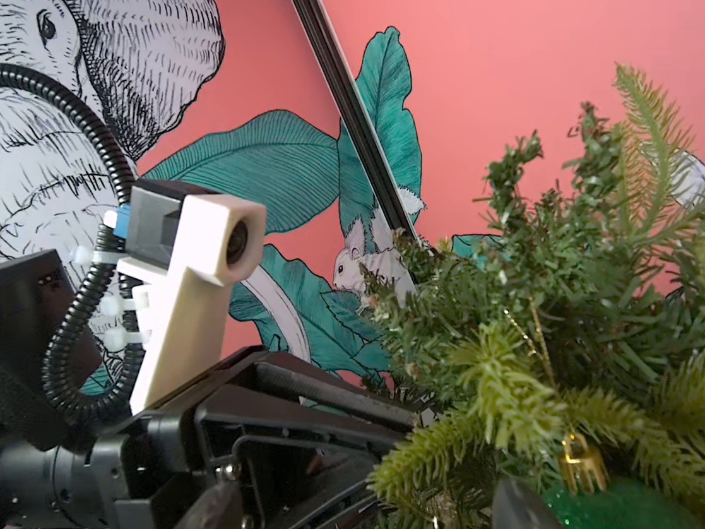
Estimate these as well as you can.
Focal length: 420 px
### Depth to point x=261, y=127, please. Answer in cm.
I'd say 71.8 centimeters.

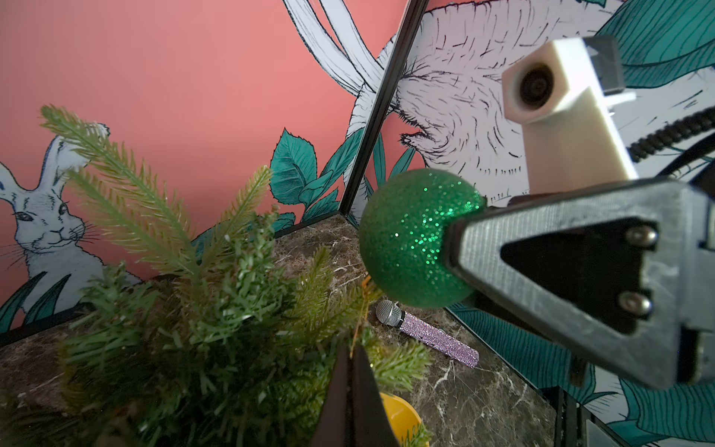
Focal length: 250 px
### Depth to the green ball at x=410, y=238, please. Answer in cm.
I'd say 8.4 centimeters.

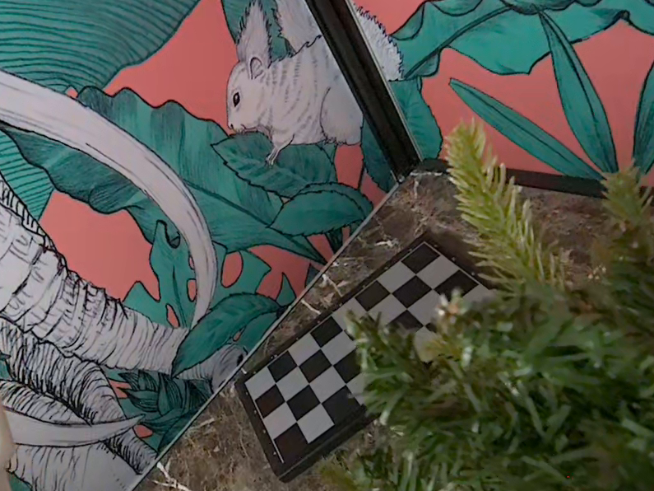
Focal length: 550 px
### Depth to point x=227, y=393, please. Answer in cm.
I'd say 70.0 centimeters.

